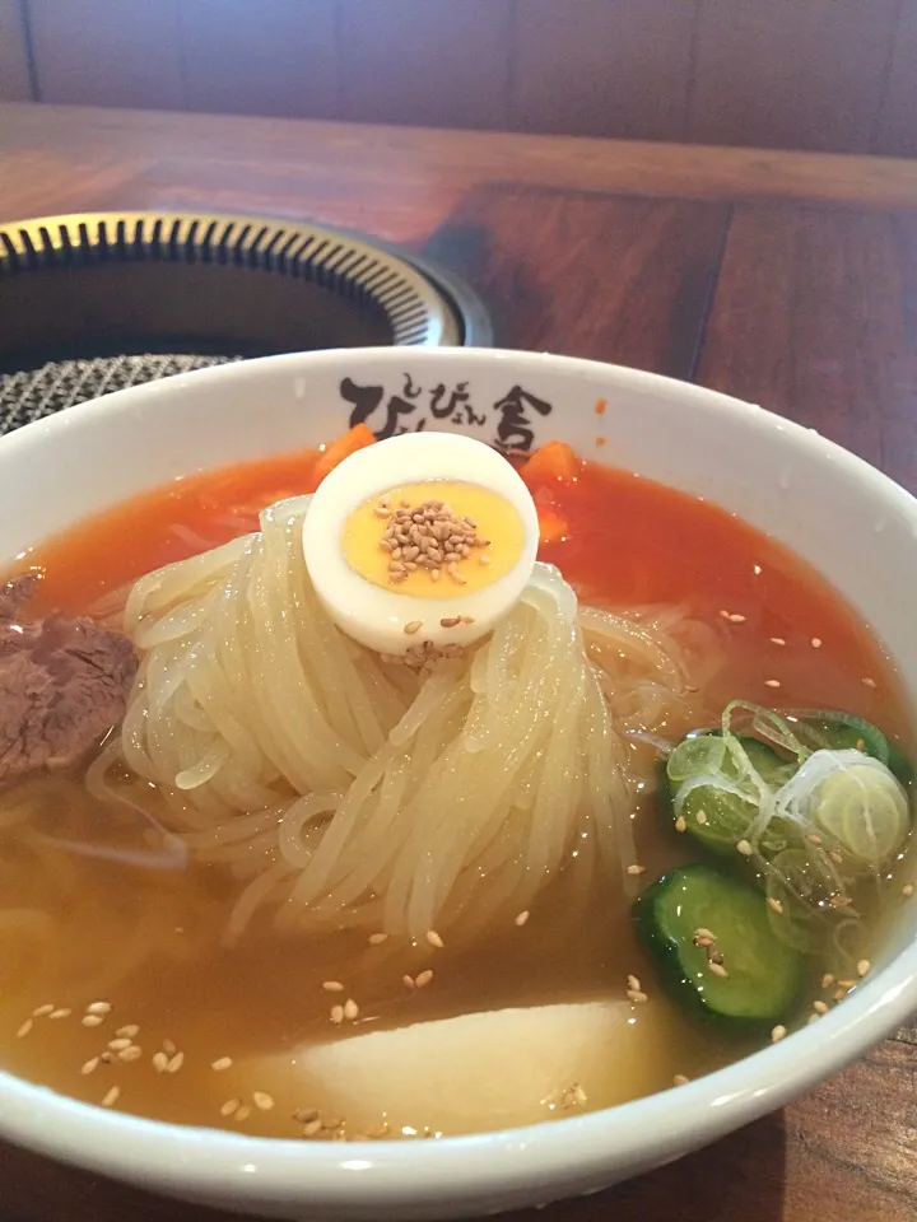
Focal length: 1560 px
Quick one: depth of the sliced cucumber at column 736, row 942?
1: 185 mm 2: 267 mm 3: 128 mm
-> 2
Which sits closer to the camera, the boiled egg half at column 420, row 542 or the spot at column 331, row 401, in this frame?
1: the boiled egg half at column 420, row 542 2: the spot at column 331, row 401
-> 1
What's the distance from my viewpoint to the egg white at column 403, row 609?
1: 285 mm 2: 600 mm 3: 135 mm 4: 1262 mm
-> 1
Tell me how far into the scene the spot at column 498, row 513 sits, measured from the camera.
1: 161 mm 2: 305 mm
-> 2
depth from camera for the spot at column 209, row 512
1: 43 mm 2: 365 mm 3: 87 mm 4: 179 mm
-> 2
